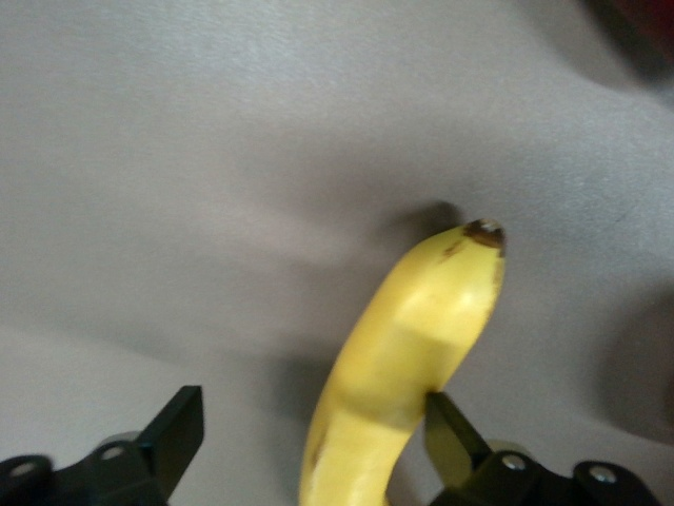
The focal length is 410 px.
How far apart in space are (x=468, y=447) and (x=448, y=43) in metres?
0.126

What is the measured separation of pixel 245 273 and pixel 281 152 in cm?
5.2

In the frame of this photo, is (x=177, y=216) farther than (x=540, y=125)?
Yes

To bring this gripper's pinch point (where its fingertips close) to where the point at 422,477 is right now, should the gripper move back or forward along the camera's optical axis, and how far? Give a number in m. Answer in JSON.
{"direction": "forward", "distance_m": 0.036}

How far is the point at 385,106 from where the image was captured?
0.472 feet

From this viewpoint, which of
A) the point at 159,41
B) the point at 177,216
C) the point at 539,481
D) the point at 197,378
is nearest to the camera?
the point at 539,481

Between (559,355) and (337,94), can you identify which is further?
(559,355)

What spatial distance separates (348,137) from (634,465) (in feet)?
0.653

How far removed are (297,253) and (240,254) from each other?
24 millimetres

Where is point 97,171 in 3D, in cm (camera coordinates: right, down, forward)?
(-9.5, -3.4, 15.9)

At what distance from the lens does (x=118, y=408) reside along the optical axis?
0.199 m

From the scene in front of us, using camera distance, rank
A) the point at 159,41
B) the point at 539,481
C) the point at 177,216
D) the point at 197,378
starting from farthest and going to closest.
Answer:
the point at 197,378, the point at 177,216, the point at 159,41, the point at 539,481

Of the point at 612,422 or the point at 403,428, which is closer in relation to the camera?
the point at 403,428

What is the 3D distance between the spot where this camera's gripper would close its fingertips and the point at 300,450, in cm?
4.9

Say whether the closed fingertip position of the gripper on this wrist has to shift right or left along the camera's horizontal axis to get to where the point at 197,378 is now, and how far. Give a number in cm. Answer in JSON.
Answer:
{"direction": "left", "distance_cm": 5.6}

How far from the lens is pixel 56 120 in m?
0.153

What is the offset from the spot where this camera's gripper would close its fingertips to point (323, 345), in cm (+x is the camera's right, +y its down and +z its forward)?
(0.3, -2.4, 1.4)

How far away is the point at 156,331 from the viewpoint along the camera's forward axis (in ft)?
0.597

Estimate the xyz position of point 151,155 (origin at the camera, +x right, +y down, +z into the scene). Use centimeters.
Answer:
(-7.2, -3.9, 15.5)

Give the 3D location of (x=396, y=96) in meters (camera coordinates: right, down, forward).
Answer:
(0.020, -0.056, 0.143)

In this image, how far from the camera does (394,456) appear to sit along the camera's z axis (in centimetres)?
15.7

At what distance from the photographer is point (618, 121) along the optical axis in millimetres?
140

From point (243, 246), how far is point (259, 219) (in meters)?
0.013

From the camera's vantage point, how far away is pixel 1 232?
17.0 cm

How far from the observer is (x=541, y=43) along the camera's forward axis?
0.134 m

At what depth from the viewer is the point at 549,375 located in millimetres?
176

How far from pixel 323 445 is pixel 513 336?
0.089 m
